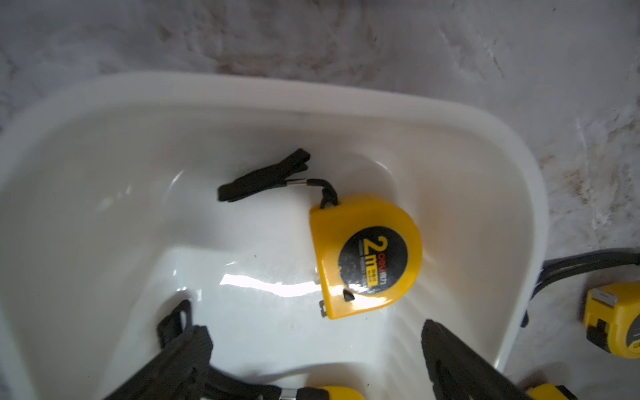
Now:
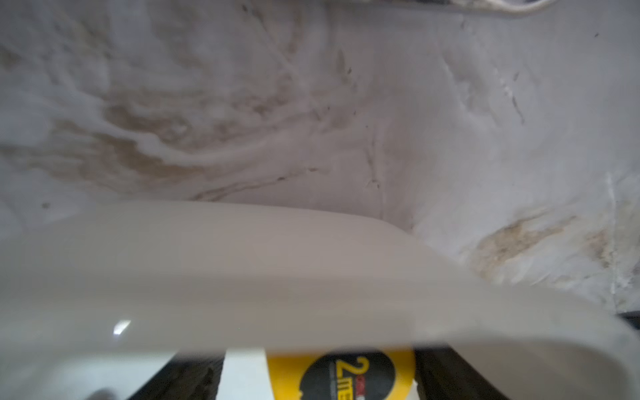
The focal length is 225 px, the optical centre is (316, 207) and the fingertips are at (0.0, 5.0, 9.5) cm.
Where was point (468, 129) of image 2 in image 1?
[461, 81]
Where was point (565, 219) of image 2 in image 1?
[544, 158]
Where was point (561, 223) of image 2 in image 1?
[541, 161]
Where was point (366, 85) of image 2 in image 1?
[387, 49]
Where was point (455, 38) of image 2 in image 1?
[449, 14]
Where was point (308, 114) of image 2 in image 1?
[347, 70]
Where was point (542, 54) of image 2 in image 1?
[514, 25]
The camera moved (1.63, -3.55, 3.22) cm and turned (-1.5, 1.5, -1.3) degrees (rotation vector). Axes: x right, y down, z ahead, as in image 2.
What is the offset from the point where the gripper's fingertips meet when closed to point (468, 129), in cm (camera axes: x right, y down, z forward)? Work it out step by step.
Same point in image 1: (461, 81)
Lens distortion: small, but non-square pixels can throw off triangulation
Depth by eye ~ 8.8 cm
Right of the camera ~ 6.0 cm
Down from the camera ~ -2.9 cm
Offset = (right, down, depth) - fingertips = (6.0, -2.9, 8.8) - (0.0, 5.0, 9.5) = (6.0, -7.9, -0.7) cm
Would closing now pinch that exact spot? no
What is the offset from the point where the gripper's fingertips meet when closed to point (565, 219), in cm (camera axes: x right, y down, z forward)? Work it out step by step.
Same point in image 1: (544, 158)
Lens distortion: small, but non-square pixels can throw off triangulation
Depth by eye ~ 11.2 cm
Right of the camera = (x - centre x) * depth / focal length = (565 - 316) * 11.2 / 225 = 12.4 cm
Down from the camera = (y - centre y) * depth / focal length = (219 - 207) * 11.2 / 225 = 0.6 cm
Offset = (right, down, depth) - fingertips = (12.4, 0.6, 11.2) - (0.0, 5.0, 9.5) = (12.4, -4.4, 1.7) cm
Would closing now pinch that exact spot? no
